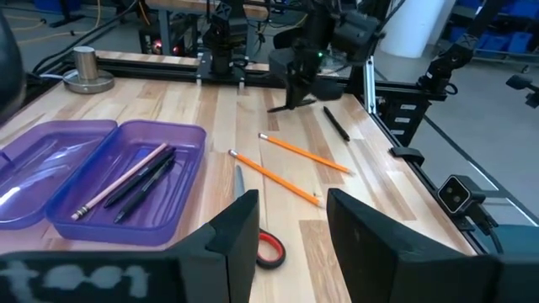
Input: What horizontal-and-vertical displacement aligns the gripper with the scissors?
a) left 0.014 metres; down 0.162 metres
b) left 0.014 metres; up 0.162 metres
Output: a
Input: In the left-right direction, how far is the orange pencil at pixel (255,167) from the fingers?
a) right 0.037 metres
b) left 0.037 metres
Output: b
Input: Forward gap along the tool axis between gripper tips and the orange pencil at pixel (255,167)?
a) 0.312 metres
b) 0.192 metres
Output: a
Input: At what distance from the camera does the scissors appear?
a) 0.301 metres
b) 0.141 metres
c) 0.642 metres
d) 0.066 metres
Output: a
